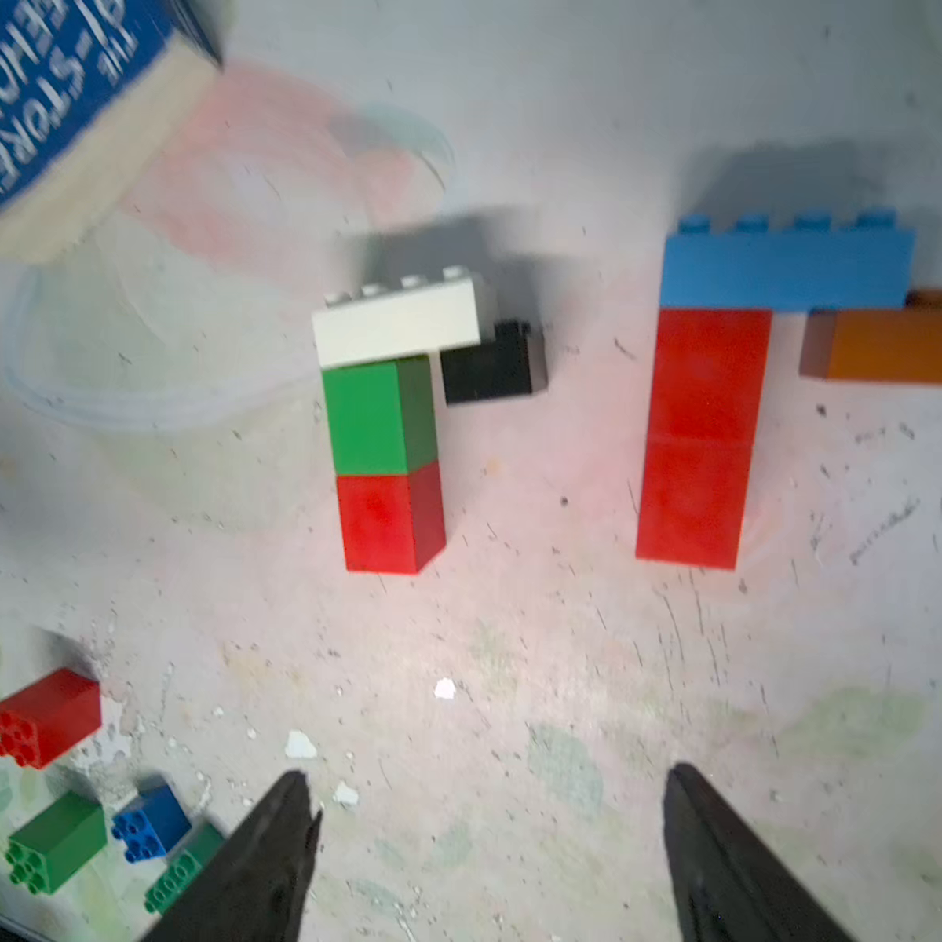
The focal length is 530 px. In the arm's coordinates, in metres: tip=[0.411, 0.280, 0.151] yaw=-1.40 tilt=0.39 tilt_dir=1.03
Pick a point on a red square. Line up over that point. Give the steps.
Red square: pixel (386, 505)
Spot straight below the gripper: (576, 545)
Error right in the picture ≈ -0.072 m
Error up in the picture ≈ 0.018 m
Picture right, in the arm's axes = (cos(yaw), sin(yaw)) = (cos(-1.40), sin(-1.40)) = (0.170, -0.985)
Picture up, in the arm's axes = (-sin(yaw), cos(yaw)) = (0.985, 0.170)
Move = error right × picture right + error up × picture up = -0.072 × (0.170, -0.985) + 0.018 × (0.985, 0.170) = (0.005, 0.074) m
New position = tip + move = (0.411, 0.280) + (0.005, 0.074) = (0.416, 0.354) m
Length of the move = √(0.005² + 0.074²) = 0.074 m
Lined up before the move (within 0.02 m)? 0.074 ≥ 0.02, so no
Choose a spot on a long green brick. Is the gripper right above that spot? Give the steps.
Long green brick: pixel (62, 838)
Spot straight below the gripper: (576, 545)
Error right in the picture ≈ -0.317 m
Error up in the picture ≈ -0.212 m
Picture right, in the arm's axes = (cos(yaw), sin(yaw)) = (cos(-1.40), sin(-1.40)) = (0.170, -0.985)
Picture up, in the arm's axes = (-sin(yaw), cos(yaw)) = (0.985, 0.170)
Move = error right × picture right + error up × picture up = -0.317 × (0.170, -0.985) + (-0.212) × (0.985, 0.170) = (-0.263, 0.276) m
New position = tip + move = (0.411, 0.280) + (-0.263, 0.276) = (0.148, 0.556) m
Length of the move = √((-0.263)² + 0.276²) = 0.381 m
Lined up (within 0.02 m)? 0.381 ≥ 0.02, so no
